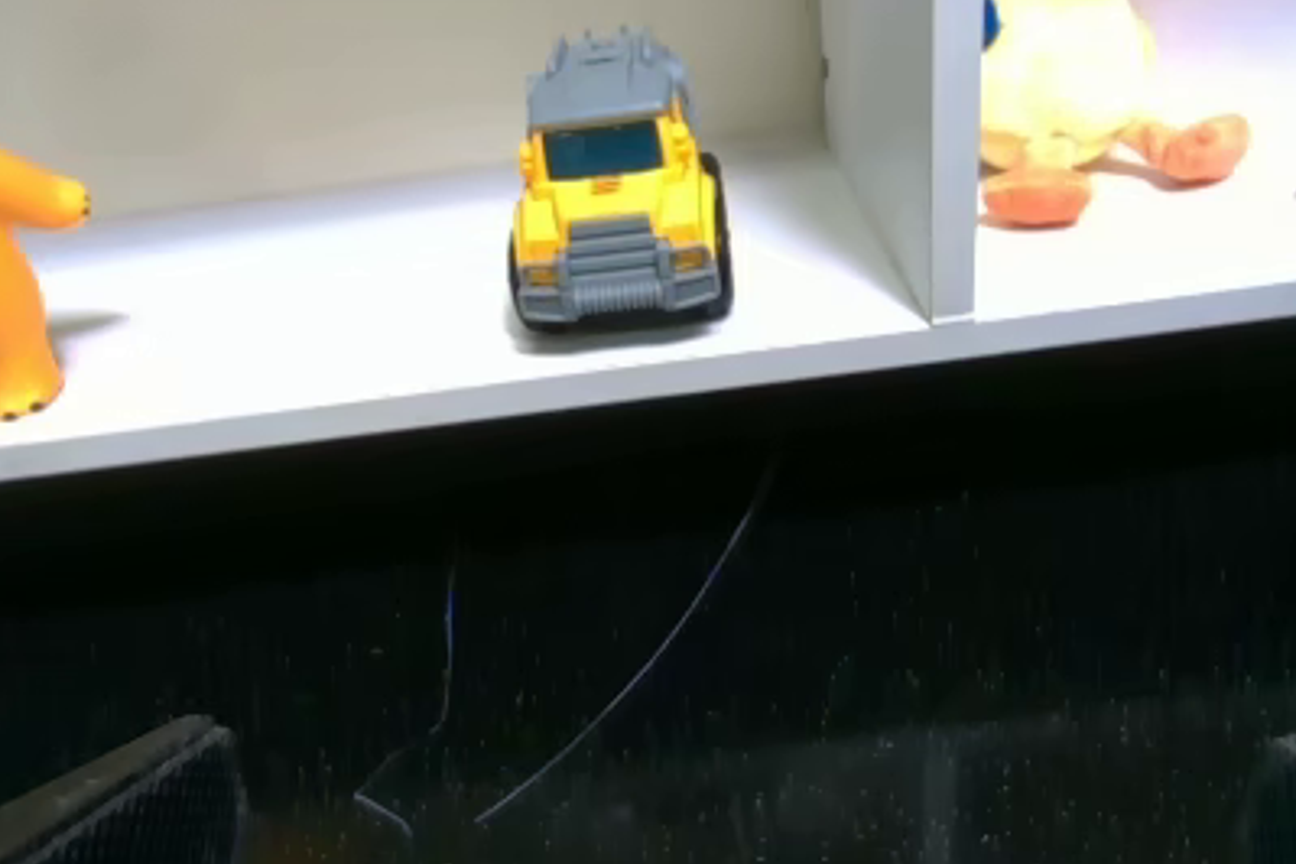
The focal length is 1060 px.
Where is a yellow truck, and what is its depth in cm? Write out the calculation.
Position in the image: (618, 251)
Edge pixels: (605, 41), (623, 320)
Apparent span = sqrt((623 - 605)**2 + (320 - 41)**2) = 280 px
Real span ~ 8.1 cm
Depth = focal length * real span / apparent span = 1060 * 8.1 / 280 = 30.7 cm
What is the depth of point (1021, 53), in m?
0.333
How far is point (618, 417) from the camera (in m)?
0.468
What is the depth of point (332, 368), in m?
0.316
